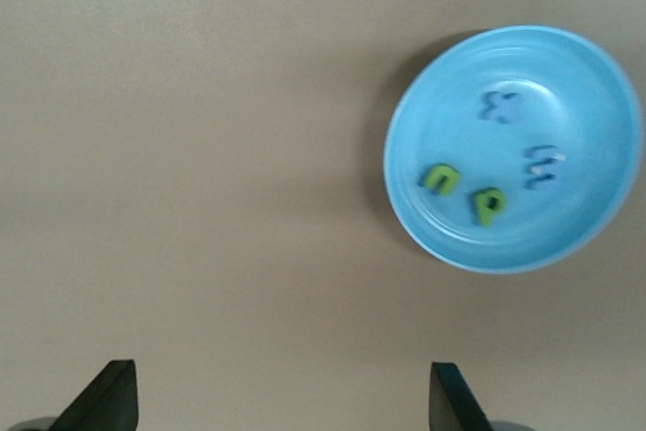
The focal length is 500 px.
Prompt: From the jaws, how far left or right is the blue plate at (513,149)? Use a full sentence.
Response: For the fingers to line up with the blue plate at (513,149), the hand should shift 174 millimeters to the right.

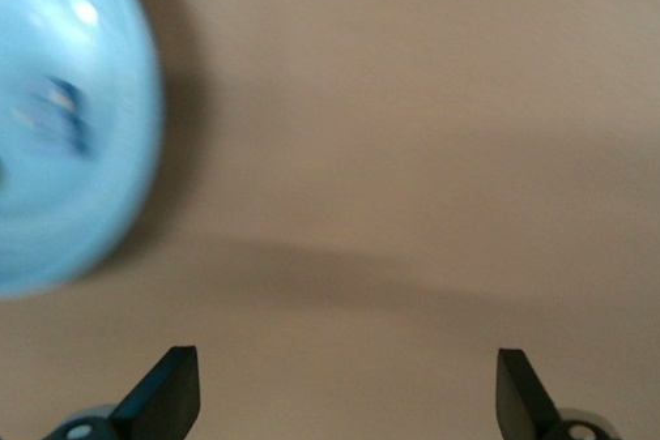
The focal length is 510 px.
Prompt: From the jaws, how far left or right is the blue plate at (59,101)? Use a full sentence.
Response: For the fingers to line up with the blue plate at (59,101), the hand should shift 142 millimeters to the left.

